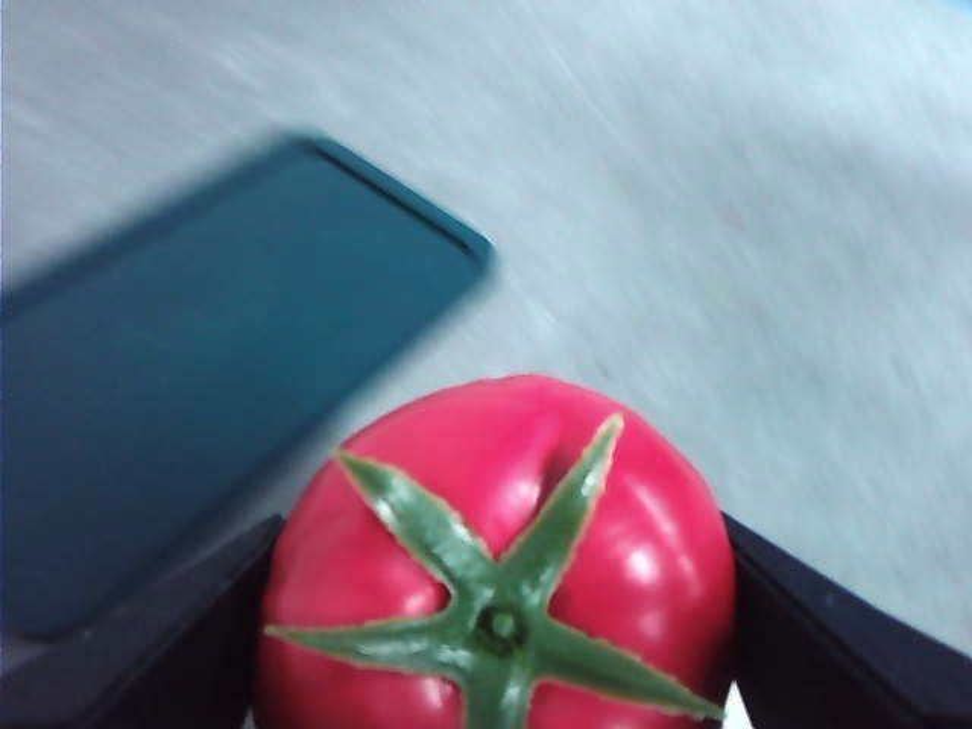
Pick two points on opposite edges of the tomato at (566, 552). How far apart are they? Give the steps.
Physical size ≈ 6.9 cm
Opposite edges: (275, 552), (731, 552)
Apparent size = 731 - 275 = 456 px
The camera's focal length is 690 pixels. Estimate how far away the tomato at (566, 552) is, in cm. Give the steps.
Depth = focal length · physical size / apparent size = 690 · 6.9 / 456 = 10.4 cm
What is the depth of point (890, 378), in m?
0.38
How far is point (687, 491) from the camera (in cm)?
10.8
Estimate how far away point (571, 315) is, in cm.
37.5
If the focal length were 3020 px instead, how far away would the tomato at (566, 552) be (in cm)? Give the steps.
Depth = focal length · physical size / apparent size = 3020 · 6.9 / 456 = 45.7 cm
